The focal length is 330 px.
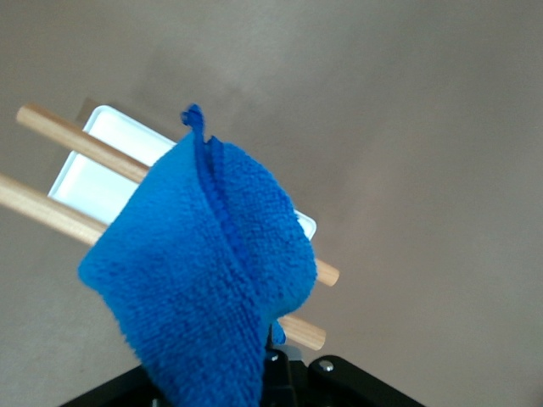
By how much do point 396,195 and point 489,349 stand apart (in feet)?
0.78

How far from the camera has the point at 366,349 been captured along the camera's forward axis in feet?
1.23

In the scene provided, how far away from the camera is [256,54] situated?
0.32 metres

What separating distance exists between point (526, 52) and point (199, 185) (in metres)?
0.44

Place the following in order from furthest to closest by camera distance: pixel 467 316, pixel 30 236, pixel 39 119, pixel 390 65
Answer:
pixel 467 316
pixel 390 65
pixel 30 236
pixel 39 119

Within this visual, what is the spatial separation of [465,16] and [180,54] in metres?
0.30

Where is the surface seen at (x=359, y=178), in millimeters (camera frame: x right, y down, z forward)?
(91, -31, 352)

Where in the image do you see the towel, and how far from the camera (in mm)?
[199, 271], 98 mm

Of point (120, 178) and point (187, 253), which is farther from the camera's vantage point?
point (120, 178)

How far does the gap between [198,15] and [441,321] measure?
0.43 meters

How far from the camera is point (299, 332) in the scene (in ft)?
0.74

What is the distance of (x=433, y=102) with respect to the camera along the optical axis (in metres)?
0.36

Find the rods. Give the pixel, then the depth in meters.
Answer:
(77,142), 0.204 meters

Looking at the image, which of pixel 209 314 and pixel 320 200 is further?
pixel 320 200

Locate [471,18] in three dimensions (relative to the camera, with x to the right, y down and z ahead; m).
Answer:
(0.214, -0.206, 0.354)

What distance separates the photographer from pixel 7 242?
30.1 cm

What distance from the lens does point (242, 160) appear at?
12.9cm

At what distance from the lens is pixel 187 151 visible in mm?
124

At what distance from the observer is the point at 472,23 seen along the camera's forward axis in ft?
1.17
